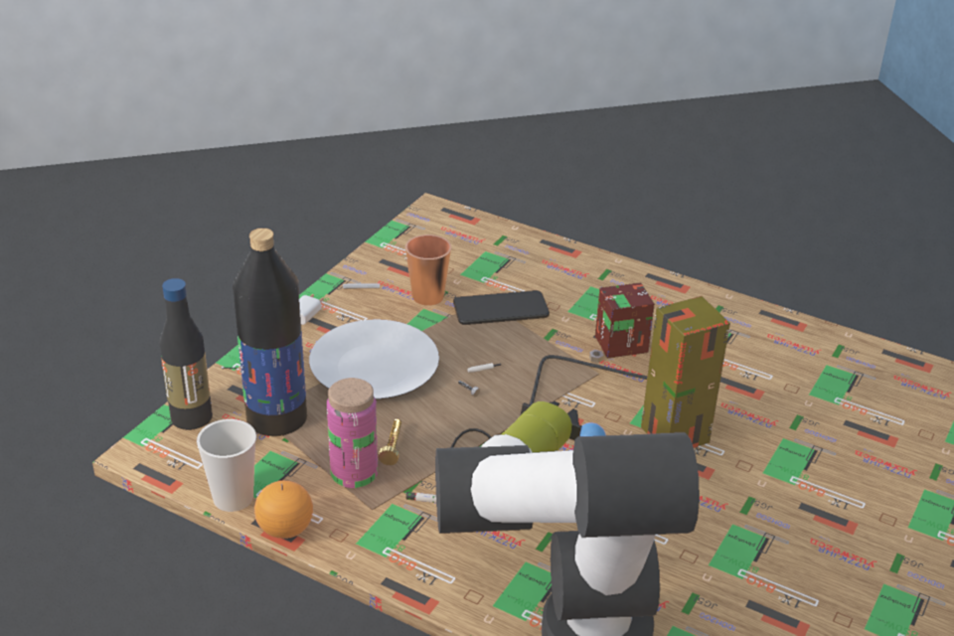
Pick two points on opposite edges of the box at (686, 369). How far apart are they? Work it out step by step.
Actual span ≈ 9.9 cm
Edge pixels: (649, 363), (721, 376)
Apparent span = sqrt((721 - 649)^2 + (376 - 363)^2) = 73 px
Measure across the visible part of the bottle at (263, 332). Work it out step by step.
Actual span ≈ 8.5 cm
Edge pixels: (237, 334), (301, 330)
Apparent span = sqrt((301 - 237)^2 + (334 - 330)^2) = 64 px
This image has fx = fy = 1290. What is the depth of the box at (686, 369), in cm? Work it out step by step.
Depth = focal length * actual span / apparent span = 1290 * 9.9 / 73 = 174.9 cm
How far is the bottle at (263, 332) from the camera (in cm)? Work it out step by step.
Depth = focal length * actual span / apparent span = 1290 * 8.5 / 64 = 171.3 cm
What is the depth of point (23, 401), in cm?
332.1
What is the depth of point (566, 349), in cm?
202.7
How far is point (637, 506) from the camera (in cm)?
126.3
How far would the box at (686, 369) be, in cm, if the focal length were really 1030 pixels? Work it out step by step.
Depth = focal length * actual span / apparent span = 1030 * 9.9 / 73 = 139.7 cm
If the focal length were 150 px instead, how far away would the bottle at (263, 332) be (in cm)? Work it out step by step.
Depth = focal length * actual span / apparent span = 150 * 8.5 / 64 = 19.9 cm
